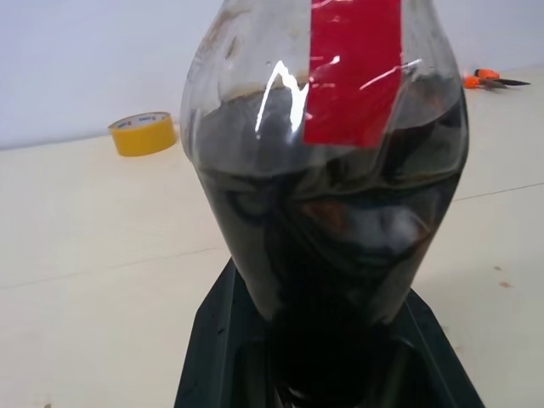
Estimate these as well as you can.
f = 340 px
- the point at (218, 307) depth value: 6.7 cm.
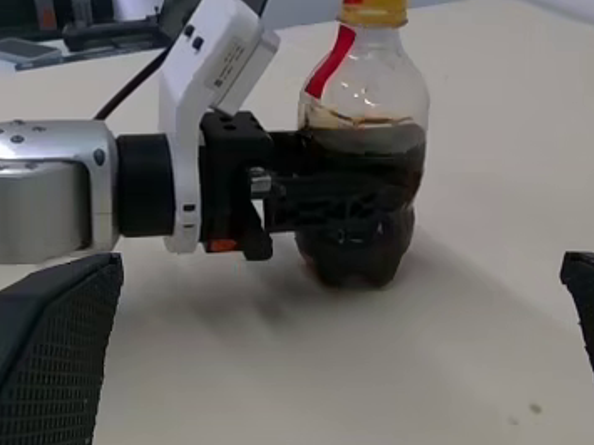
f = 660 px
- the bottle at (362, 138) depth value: 32.1 cm.
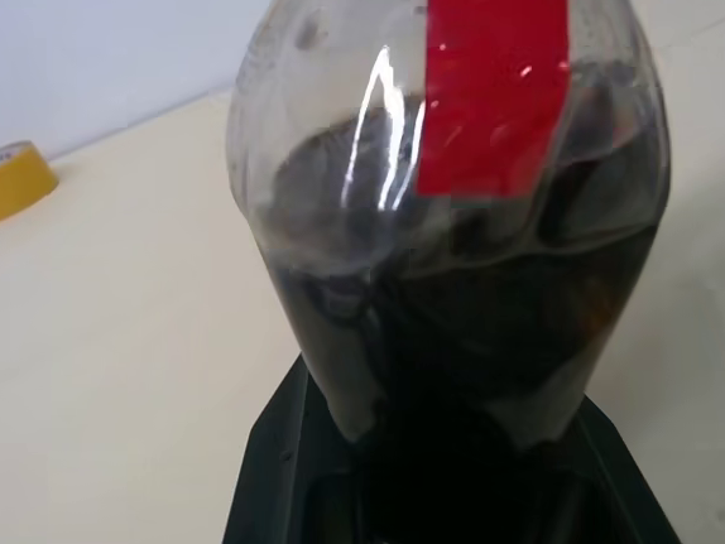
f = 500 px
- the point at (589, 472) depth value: 6.4 cm.
